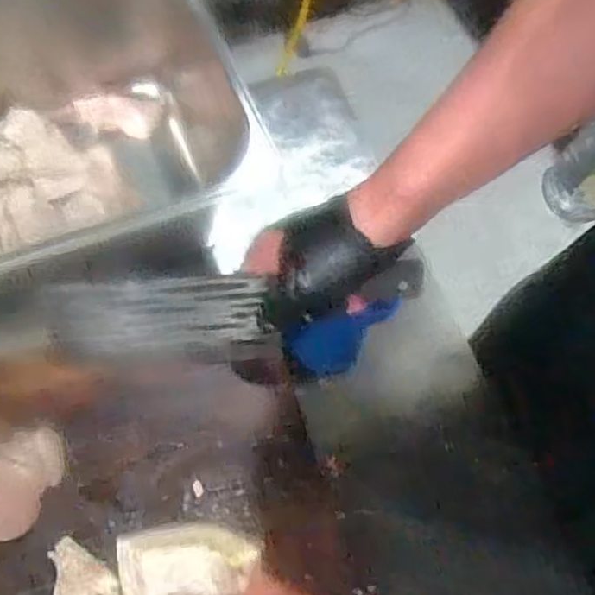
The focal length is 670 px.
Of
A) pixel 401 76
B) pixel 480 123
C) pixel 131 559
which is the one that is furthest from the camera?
pixel 401 76

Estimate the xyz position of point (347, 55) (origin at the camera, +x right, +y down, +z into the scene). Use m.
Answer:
(0.148, -0.740, 2.075)

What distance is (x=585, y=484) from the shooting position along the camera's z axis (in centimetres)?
55.1

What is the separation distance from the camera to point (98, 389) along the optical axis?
1.765 feet

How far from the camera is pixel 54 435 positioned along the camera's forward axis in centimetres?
50.2

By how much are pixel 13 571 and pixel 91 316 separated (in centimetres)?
19.8

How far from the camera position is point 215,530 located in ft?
1.18

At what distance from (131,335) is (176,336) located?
0.04m

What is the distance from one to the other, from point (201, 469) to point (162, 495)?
0.120 feet

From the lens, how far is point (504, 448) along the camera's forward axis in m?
0.58

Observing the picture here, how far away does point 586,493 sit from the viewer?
54.8 cm

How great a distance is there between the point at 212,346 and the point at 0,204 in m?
0.23

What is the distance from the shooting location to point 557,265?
615 mm

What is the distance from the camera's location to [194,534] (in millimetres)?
356

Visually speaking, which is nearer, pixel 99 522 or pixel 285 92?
pixel 99 522

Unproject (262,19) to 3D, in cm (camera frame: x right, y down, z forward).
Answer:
(-9.9, -76.6, 183.9)

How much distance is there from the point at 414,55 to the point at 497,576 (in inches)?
78.56

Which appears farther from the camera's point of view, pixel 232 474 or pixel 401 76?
pixel 401 76

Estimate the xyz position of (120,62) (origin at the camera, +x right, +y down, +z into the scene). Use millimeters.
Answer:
(-196, -260, 721)

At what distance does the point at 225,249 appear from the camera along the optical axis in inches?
25.34

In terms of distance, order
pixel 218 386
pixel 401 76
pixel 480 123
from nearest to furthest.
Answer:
pixel 480 123 → pixel 218 386 → pixel 401 76

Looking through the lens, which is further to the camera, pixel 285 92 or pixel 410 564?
pixel 285 92

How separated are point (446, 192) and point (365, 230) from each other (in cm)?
5.8
